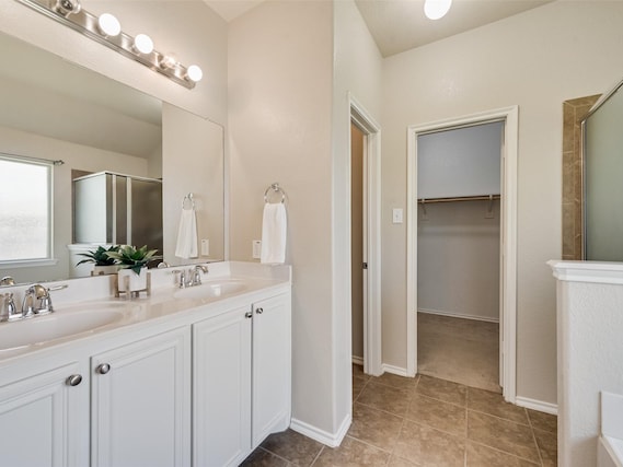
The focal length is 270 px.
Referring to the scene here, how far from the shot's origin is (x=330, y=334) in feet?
5.01

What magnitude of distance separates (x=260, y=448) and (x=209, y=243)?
123 cm

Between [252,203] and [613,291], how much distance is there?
1712 mm

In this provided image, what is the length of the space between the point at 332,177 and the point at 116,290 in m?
1.22

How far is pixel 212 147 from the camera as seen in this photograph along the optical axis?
5.93 feet

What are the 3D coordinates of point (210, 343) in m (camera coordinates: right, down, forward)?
(-0.43, 0.47, 1.13)

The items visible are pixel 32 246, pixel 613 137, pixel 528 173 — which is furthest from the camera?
pixel 528 173

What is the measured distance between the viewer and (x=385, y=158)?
2.33 metres

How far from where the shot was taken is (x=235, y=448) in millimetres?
1250

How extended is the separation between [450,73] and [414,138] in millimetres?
519

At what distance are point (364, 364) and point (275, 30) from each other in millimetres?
2546

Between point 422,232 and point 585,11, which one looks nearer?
point 585,11

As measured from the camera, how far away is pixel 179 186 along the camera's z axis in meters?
1.64

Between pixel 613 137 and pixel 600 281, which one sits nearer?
pixel 600 281

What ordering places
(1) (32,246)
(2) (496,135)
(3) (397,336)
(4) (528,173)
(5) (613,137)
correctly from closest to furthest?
(1) (32,246) < (5) (613,137) < (4) (528,173) < (3) (397,336) < (2) (496,135)

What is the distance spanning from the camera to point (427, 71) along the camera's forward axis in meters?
2.22

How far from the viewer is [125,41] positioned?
1308 mm

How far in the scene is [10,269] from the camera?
3.25ft

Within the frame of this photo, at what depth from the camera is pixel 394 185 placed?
230cm

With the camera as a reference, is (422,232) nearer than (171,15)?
No

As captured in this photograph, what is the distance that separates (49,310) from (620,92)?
274cm

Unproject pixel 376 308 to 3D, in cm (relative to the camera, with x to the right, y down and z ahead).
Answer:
(52, 62, 226)

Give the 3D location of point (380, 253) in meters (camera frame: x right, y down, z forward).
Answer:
(0.57, 0.16, 2.31)
